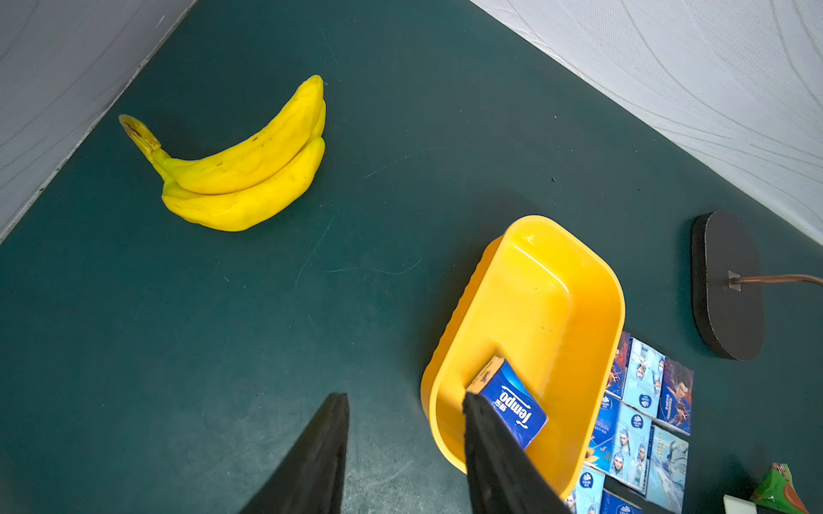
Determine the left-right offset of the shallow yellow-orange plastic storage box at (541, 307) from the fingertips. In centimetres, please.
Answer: 16.5cm right or so.
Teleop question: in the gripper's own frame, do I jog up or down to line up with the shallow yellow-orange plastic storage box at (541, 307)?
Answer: You'd move down.
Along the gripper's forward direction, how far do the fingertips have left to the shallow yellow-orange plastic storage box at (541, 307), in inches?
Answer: Roughly 8.8in.
